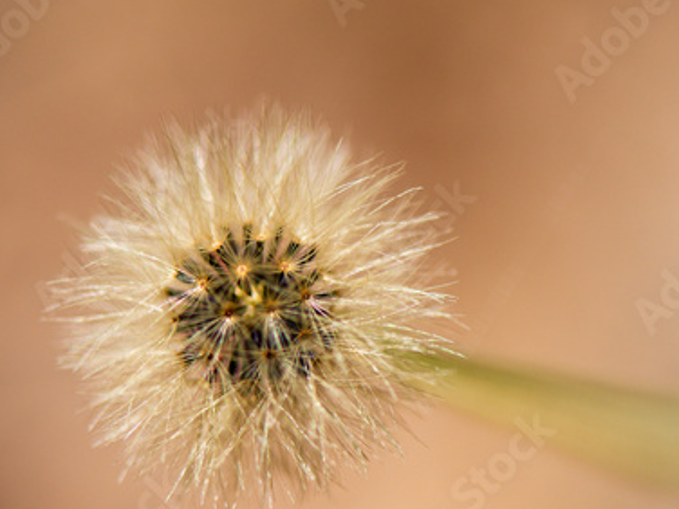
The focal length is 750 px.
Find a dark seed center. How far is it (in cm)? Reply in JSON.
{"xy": [251, 309], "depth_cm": 3.9}
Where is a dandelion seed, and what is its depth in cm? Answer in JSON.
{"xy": [250, 311], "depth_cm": 3.9}
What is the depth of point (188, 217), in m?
0.041
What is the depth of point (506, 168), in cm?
5.3
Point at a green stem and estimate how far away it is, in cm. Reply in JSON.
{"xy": [625, 425], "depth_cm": 5.4}
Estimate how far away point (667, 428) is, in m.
0.053
